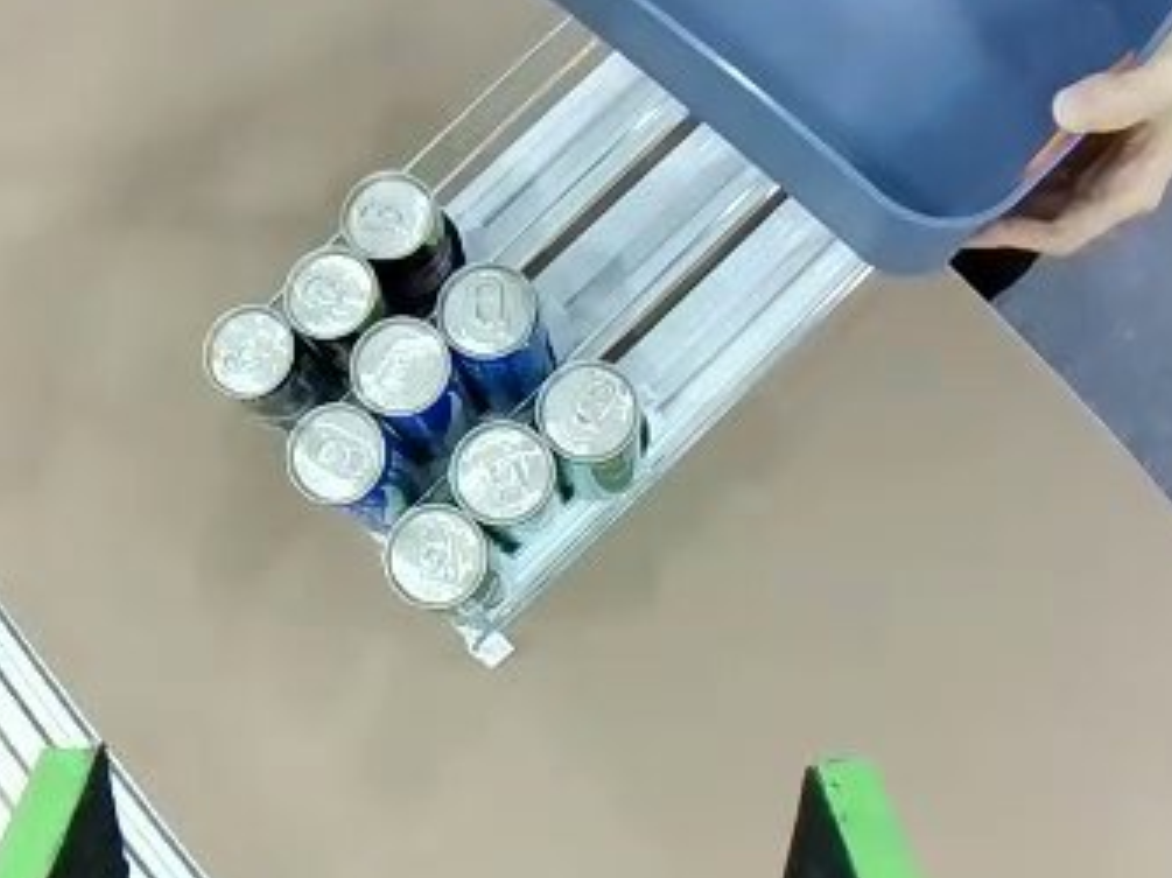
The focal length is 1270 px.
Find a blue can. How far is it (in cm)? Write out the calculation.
Pixel: (404, 365)
Endpoints: (379, 418), (451, 351)
Span in the image = √((451 - 379)² + (418 - 351)²) = 98 px
Physical span ≈ 4.9 cm
Depth = focal length · physical span / span in the image = 1270 · 4.9 / 98 = 63.5 cm
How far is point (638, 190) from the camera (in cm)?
77.7
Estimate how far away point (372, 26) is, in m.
0.835
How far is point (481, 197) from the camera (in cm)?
79.2
